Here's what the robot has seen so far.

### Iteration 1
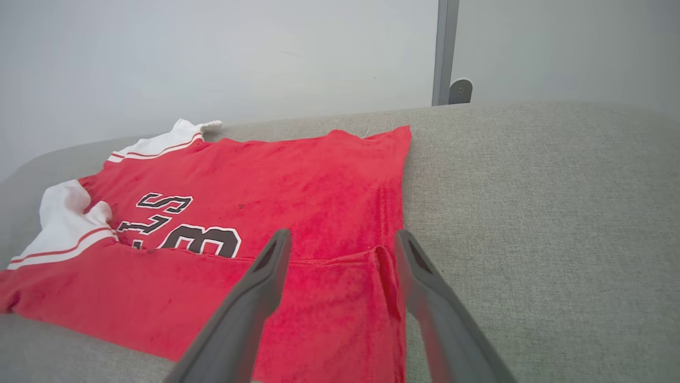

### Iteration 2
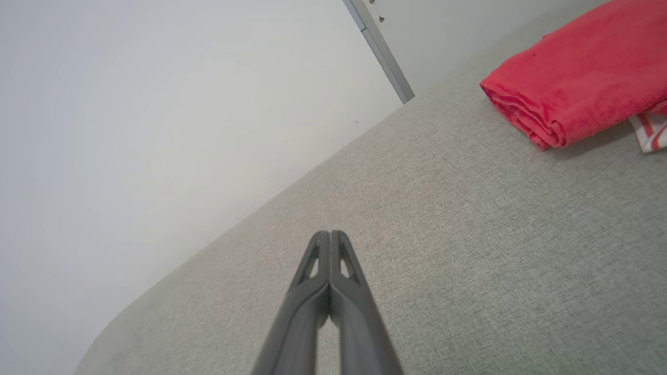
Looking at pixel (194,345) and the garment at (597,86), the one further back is pixel (194,345).
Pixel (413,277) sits 21.1 cm from the camera.
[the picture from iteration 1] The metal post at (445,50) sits 43.4 cm from the camera.
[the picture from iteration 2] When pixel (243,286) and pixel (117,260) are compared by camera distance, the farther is pixel (117,260).
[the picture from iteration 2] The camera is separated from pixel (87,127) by 53.8 cm.
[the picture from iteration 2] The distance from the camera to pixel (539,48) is 24.8 cm.
